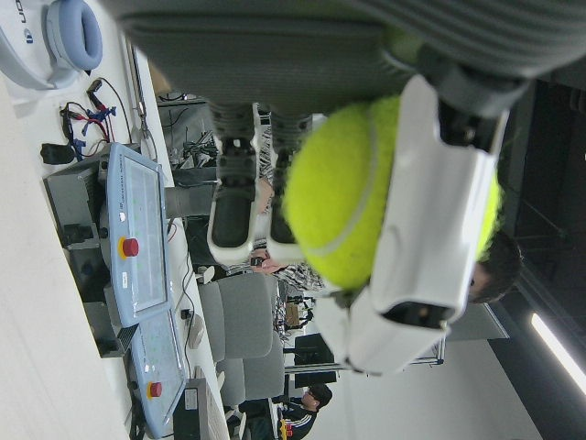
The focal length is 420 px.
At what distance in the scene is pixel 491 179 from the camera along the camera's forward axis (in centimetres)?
7.6

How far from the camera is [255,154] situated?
0.601 feet

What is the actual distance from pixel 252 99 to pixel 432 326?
0.210 feet

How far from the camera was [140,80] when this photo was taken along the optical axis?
94.0 centimetres

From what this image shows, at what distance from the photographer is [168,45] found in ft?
0.27

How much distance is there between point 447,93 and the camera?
7.0cm

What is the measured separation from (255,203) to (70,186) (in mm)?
519

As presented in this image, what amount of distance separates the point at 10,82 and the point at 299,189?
583 millimetres

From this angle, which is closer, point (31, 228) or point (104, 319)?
point (31, 228)

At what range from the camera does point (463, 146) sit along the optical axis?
73mm

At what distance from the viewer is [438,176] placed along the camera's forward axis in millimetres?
74

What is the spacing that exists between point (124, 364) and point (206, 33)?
0.81 meters

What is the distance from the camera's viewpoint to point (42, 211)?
53.3 cm

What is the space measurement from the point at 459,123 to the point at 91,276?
683 millimetres

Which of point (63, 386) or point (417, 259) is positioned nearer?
point (417, 259)

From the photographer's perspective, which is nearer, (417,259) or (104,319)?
(417,259)

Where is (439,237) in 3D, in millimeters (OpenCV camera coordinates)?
(26, 4, 76)

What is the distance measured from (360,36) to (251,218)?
11.6 centimetres

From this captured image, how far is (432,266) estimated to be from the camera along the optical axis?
0.08 m

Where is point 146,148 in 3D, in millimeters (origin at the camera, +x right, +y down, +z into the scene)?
(-338, -160, 964)

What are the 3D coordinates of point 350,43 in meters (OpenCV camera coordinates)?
(0.010, -0.033, 0.079)

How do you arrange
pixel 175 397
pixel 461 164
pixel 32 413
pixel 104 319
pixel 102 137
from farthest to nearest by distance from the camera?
1. pixel 175 397
2. pixel 102 137
3. pixel 104 319
4. pixel 32 413
5. pixel 461 164

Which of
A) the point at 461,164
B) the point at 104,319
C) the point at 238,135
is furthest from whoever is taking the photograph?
the point at 104,319
